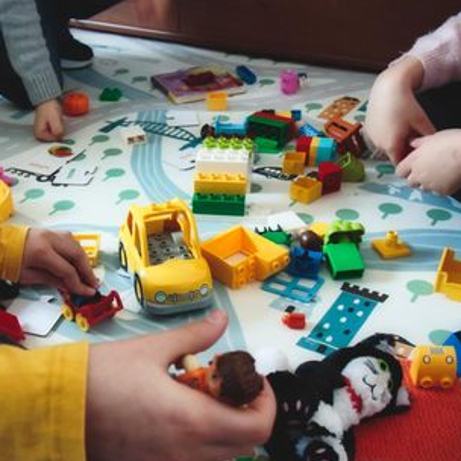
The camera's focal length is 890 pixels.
The yellow lego brick @ (243, 257) is approximately 61 millimetres in width.
The building block toy @ (166, 258) lies at roughly 905 millimetres from the camera.
The maximum extent of the yellow lego brick @ (243, 257) is roughly 88 millimetres.
